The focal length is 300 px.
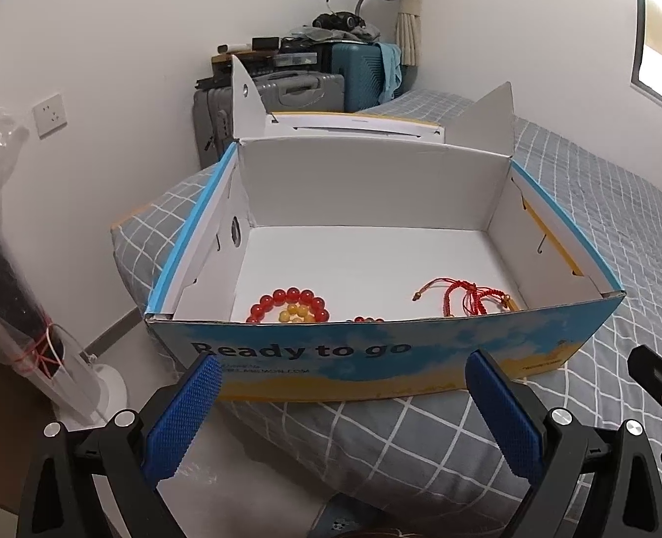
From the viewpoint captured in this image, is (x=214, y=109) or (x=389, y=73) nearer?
(x=214, y=109)

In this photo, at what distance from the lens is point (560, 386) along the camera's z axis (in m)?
0.213

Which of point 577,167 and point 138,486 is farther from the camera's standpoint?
point 577,167

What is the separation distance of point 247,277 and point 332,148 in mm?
165

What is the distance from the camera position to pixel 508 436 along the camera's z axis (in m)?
0.069

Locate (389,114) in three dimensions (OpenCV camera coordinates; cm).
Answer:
(19.4, -53.1, 92.9)

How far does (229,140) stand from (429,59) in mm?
995

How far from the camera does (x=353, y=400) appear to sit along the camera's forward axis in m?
0.229

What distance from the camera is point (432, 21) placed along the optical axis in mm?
943

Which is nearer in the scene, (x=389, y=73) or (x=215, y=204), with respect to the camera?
(x=215, y=204)

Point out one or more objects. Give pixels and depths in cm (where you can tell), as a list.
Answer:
- open cardboard box (443, 344): 16.3 cm
- red bead bracelet (291, 305)
- red cord bracelet (469, 299)

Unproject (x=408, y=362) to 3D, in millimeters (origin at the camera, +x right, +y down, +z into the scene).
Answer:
(47, 57, 175)

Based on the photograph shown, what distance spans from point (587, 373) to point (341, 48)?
109.1cm

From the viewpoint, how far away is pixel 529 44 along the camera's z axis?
30.09 inches

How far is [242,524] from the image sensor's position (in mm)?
489

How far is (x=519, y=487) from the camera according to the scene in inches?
6.38

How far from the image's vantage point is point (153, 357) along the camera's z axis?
81.3 centimetres

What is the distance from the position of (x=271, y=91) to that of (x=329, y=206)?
1.719 feet
